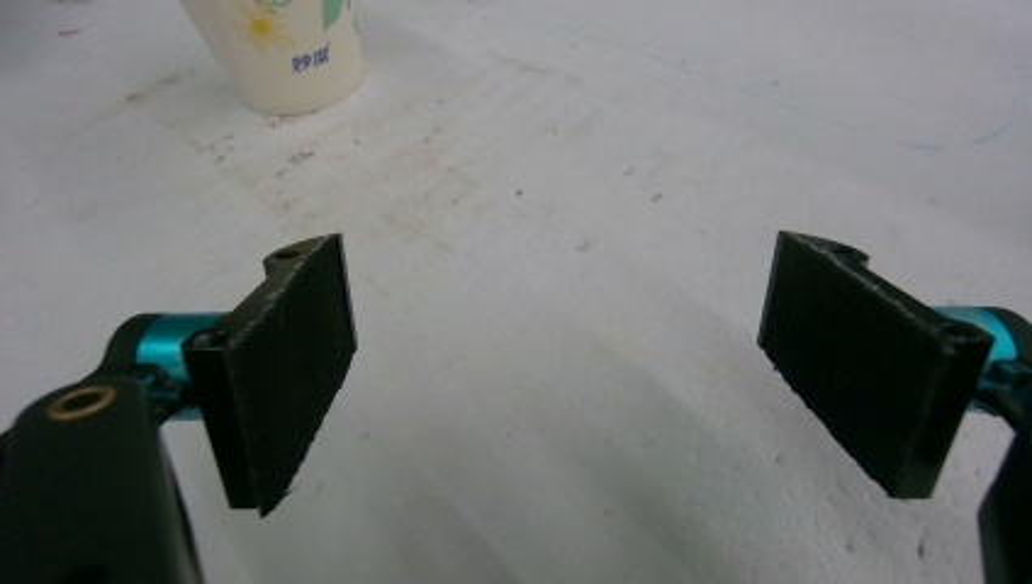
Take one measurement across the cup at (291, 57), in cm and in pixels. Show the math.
Actual size ≈ 5.3 cm
Edge pixels: (215, 57), (361, 57)
Apparent size = 361 − 215 = 146 px
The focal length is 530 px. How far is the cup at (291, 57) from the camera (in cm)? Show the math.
Distance from the camera = focal length × actual size ÷ apparent size = 530 × 5.3 ÷ 146 = 19.2 cm
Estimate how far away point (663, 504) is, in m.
0.11
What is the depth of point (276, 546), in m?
0.11
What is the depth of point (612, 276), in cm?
15.2
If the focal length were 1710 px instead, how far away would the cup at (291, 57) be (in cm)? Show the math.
Distance from the camera = focal length × actual size ÷ apparent size = 1710 × 5.3 ÷ 146 = 62.1 cm
